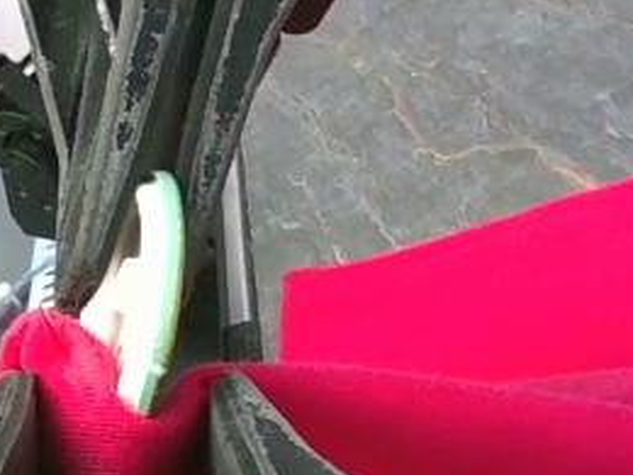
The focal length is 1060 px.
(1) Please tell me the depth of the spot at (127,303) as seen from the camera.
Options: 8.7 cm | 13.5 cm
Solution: 13.5 cm
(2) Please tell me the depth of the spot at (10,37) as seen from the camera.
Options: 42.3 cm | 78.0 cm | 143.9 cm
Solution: 42.3 cm
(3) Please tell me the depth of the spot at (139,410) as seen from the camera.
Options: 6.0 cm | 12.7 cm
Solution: 12.7 cm
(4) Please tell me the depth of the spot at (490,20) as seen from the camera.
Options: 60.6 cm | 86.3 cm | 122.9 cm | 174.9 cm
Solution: 60.6 cm
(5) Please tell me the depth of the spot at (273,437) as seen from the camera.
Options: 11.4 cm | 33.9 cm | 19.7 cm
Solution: 11.4 cm
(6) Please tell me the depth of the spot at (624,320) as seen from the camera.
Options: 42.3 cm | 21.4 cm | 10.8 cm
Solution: 42.3 cm
